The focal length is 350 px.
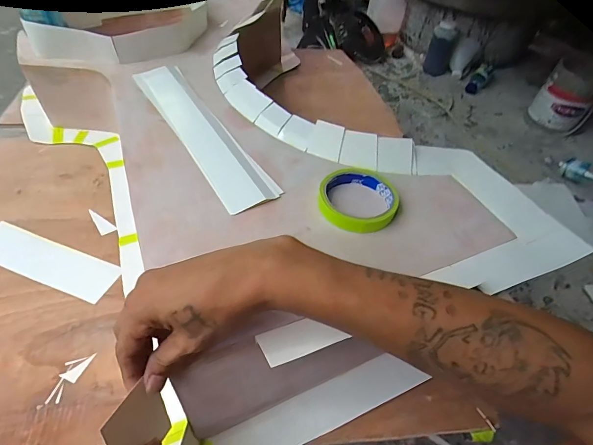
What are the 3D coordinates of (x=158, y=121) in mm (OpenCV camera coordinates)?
(-200, -147, 512)

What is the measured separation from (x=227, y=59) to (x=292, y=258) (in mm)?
513

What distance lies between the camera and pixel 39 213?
556mm

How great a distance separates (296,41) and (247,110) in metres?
1.246

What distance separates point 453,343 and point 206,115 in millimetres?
437

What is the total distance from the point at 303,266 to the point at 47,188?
1.824 feet

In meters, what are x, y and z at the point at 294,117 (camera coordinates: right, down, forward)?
(-0.002, -0.151, 0.505)

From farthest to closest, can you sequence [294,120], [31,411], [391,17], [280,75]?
[391,17]
[280,75]
[294,120]
[31,411]

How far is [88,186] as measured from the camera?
1.966 feet

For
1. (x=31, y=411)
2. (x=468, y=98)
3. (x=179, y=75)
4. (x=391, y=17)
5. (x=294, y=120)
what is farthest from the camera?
(x=391, y=17)

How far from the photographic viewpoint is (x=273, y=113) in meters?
0.512

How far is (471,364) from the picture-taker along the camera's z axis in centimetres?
22.4

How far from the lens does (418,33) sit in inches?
60.50

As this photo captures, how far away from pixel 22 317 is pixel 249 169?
0.341 meters

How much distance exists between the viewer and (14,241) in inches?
20.30

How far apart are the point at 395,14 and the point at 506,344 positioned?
172.6 centimetres

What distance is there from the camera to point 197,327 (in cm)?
23.4

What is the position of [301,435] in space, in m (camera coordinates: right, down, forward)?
(0.005, 0.232, 0.383)

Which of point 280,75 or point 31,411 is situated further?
point 280,75

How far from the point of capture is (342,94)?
863 millimetres

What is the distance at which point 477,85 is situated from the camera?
140.3 centimetres

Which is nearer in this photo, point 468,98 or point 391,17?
point 468,98

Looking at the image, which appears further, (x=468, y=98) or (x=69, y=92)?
(x=468, y=98)
